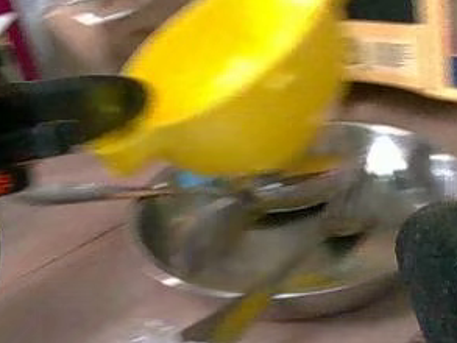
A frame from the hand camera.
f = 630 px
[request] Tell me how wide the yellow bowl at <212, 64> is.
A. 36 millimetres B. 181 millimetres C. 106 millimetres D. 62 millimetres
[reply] C
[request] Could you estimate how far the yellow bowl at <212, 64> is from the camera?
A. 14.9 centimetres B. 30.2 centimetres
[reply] B
